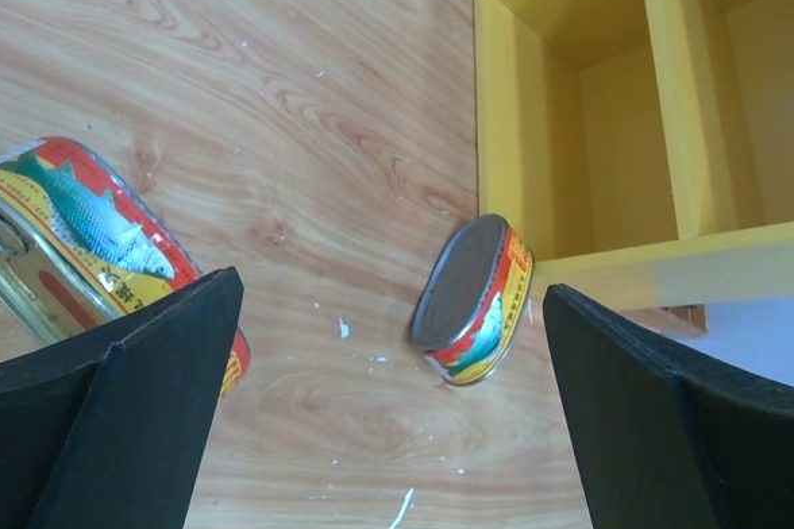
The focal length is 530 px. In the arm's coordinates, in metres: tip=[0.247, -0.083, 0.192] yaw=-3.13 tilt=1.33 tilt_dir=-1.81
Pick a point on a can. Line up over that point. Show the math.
Can: pixel (50, 226)
Going straight down, the gripper lands at: (141, 340)
Gap right in the image ≈ -0.065 m
Gap up in the image ≈ 0.030 m
Image right, in the arm's axes = (cos(yaw), sin(yaw)) = (cos(-3.13), sin(-3.13)) = (-1.000, -0.012)
Image up, in the arm's axes = (-sin(yaw), cos(yaw)) = (0.012, -1.000)
Move = gap right * image right + gap up * image up = -0.065 * (-1.000, -0.012) + 0.030 * (0.012, -1.000) = (0.065, -0.029) m
Target = tip + move = (0.247, -0.083) + (0.065, -0.029) = (0.312, -0.112) m
Length of the move = sqrt(0.065^2 + (-0.029)^2) = 0.071 m
Lined up before the move (within 0.02 m)? 0.071 >= 0.02, so no
